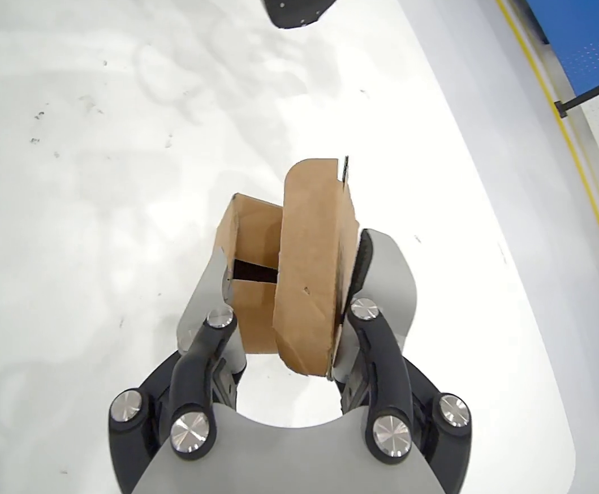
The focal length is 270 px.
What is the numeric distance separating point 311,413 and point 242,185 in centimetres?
19.7

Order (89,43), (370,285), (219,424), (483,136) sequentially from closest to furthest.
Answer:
(219,424) → (370,285) → (89,43) → (483,136)

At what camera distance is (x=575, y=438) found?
1340 millimetres

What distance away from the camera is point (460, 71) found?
140.7 cm

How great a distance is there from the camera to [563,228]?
5.082ft

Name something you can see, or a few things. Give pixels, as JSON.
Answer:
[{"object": "carton", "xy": [307, 250]}]

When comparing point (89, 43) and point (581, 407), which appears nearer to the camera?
point (89, 43)

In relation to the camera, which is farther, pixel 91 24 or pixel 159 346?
pixel 91 24

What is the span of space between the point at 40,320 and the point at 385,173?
0.311 meters

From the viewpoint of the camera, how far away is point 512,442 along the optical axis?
29.7 cm

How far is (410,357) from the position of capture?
0.267 meters

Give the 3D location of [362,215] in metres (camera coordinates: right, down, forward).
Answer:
(0.060, -0.031, 0.276)

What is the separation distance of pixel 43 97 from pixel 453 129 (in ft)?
1.376

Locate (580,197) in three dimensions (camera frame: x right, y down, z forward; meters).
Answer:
(1.841, -0.323, 1.684)

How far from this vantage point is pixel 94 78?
0.685ft

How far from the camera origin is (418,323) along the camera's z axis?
27.8 cm

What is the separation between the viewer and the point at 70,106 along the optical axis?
0.654ft

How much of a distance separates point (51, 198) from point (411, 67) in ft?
1.314
